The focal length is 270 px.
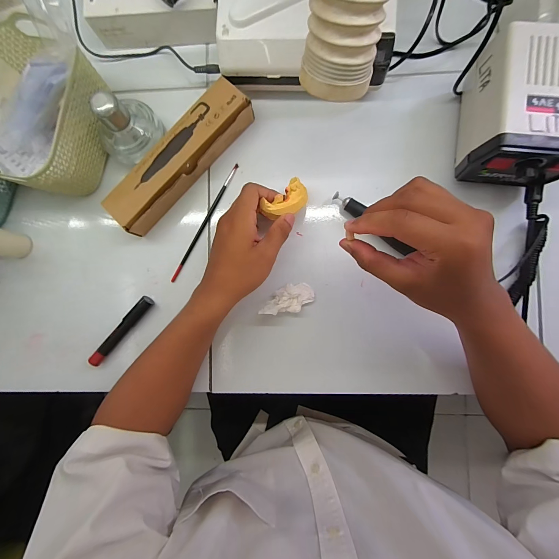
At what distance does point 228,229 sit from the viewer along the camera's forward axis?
276 mm

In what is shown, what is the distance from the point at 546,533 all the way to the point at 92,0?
0.714 meters

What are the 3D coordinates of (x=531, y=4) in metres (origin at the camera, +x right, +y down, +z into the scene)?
(0.273, -0.298, 0.298)

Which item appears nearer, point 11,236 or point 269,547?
point 269,547

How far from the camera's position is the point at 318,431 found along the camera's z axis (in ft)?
1.305

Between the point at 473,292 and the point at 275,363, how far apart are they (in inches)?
9.29

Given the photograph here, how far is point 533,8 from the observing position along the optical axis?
296 millimetres

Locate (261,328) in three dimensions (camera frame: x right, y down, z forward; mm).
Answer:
(-24, 63, 353)

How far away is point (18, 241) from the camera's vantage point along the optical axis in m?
0.350

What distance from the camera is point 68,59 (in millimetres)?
284

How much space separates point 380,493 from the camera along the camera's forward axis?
0.301 metres

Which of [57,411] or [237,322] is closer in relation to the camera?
[237,322]

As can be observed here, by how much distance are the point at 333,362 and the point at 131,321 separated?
10.47 inches

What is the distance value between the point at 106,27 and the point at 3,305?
0.388m

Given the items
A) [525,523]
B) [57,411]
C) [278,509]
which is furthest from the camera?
[57,411]

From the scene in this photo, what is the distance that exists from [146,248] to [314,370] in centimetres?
27.4

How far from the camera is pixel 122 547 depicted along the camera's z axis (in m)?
0.226

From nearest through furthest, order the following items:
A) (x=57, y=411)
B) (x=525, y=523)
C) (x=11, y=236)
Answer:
(x=525, y=523)
(x=11, y=236)
(x=57, y=411)

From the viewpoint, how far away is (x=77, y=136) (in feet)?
1.026

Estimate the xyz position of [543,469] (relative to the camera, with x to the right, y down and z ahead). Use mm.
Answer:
(247, 177, 256)

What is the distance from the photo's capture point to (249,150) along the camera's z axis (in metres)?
0.362

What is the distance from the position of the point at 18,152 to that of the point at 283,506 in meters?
0.515

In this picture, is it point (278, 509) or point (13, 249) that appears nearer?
point (278, 509)
